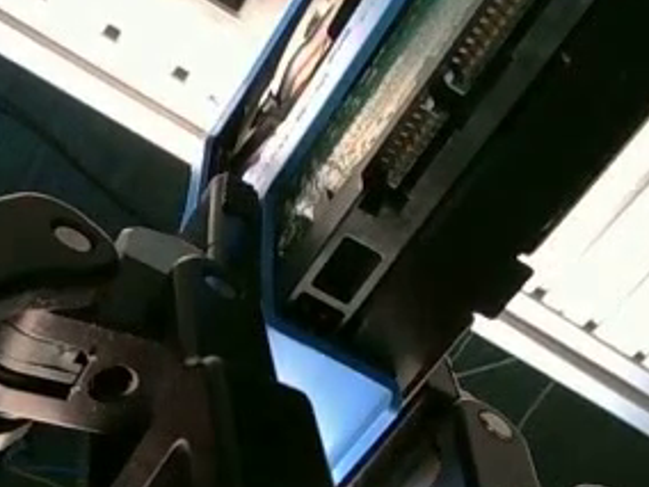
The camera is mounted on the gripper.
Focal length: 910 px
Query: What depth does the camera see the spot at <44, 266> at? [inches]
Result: It's about 4.0 inches away.
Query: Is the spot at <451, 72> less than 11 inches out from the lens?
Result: Yes
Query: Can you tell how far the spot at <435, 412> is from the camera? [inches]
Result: It's 5.2 inches away.
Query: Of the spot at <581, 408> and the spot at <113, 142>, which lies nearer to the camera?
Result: Pretty sure it's the spot at <113, 142>.
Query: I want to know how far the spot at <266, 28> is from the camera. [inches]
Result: About 18.0 inches.
